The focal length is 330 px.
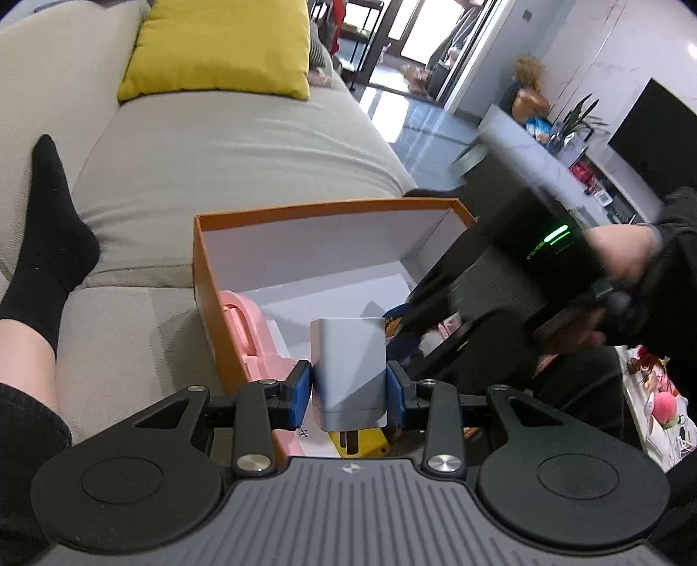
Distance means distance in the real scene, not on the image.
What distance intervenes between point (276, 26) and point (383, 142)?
38.4 centimetres

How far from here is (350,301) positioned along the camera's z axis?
348 mm

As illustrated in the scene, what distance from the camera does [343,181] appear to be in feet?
1.546

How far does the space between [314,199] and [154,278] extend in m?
0.231

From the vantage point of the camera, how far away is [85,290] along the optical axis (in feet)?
0.825

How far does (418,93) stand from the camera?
2331 mm

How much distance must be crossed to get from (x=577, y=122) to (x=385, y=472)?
2548 mm

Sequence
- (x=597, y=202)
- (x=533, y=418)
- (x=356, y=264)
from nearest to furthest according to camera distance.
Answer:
(x=533, y=418), (x=356, y=264), (x=597, y=202)

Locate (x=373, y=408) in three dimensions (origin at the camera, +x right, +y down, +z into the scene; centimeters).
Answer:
(0.9, 4.6, 13.0)

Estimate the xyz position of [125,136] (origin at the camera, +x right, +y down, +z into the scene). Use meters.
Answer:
(-0.370, -0.263, 0.387)

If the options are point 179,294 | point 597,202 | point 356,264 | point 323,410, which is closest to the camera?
point 323,410

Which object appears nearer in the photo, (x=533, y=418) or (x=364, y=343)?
(x=533, y=418)

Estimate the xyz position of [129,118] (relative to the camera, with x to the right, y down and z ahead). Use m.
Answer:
(-0.402, -0.322, 0.417)

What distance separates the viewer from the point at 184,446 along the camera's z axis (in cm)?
6.1

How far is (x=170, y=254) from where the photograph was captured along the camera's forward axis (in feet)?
0.977

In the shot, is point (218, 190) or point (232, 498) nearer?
point (232, 498)

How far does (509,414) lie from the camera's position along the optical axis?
76mm

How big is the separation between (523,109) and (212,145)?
2.383 meters

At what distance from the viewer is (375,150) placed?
579 millimetres

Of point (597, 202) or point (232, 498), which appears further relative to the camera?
point (597, 202)

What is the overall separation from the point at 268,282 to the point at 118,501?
282mm

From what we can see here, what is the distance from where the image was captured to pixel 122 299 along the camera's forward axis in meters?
0.261

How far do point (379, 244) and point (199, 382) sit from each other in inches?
8.99
